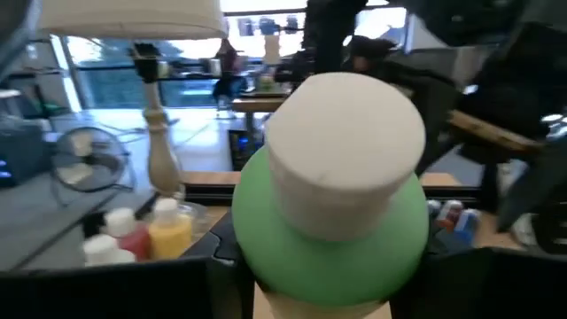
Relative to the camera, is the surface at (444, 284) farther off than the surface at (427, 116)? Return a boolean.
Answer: False
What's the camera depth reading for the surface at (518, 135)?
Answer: 20 cm, roughly.
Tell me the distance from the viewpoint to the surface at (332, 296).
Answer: Roughly 7 cm.
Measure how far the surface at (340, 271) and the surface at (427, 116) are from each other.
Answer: I'd say 17 cm.
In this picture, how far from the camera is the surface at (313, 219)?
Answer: Close to 6 cm.
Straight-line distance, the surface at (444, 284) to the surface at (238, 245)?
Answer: approx 5 cm
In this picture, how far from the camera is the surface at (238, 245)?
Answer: The surface at (238, 245) sits about 8 cm away.
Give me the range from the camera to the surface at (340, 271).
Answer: About 7 cm from the camera.
